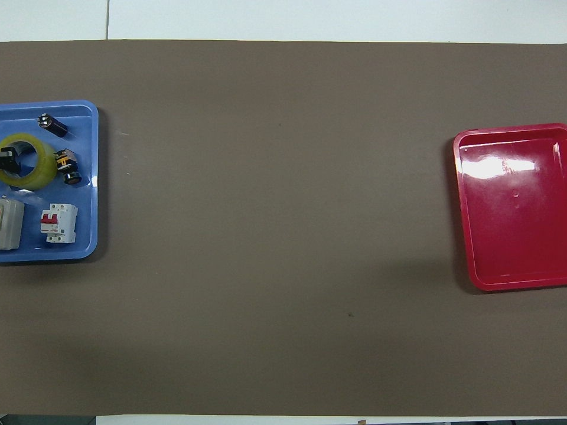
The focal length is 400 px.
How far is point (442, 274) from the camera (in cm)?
84.2
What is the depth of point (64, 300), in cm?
83.1
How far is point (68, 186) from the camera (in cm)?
84.9
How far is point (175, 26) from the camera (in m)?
0.907
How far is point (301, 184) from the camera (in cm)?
86.3
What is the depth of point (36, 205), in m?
0.852
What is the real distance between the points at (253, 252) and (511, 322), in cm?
55.4
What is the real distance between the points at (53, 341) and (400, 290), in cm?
71.7
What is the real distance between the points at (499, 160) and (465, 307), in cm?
32.1
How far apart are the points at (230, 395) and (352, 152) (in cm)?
56.4
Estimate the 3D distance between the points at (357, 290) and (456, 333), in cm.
22.0
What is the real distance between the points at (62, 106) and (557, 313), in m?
1.118
